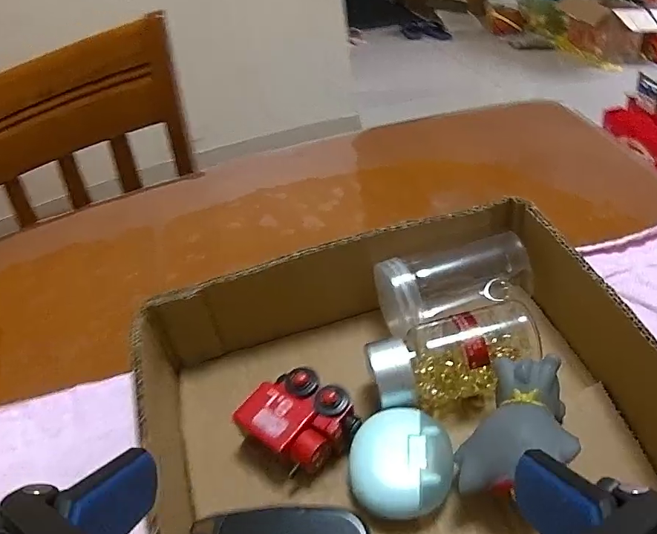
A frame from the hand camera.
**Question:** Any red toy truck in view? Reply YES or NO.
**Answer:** YES

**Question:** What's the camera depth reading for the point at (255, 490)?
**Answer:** 27.2 centimetres

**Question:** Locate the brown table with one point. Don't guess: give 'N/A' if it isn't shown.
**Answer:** (119, 269)

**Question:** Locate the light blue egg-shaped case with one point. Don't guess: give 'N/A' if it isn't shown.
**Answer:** (399, 471)

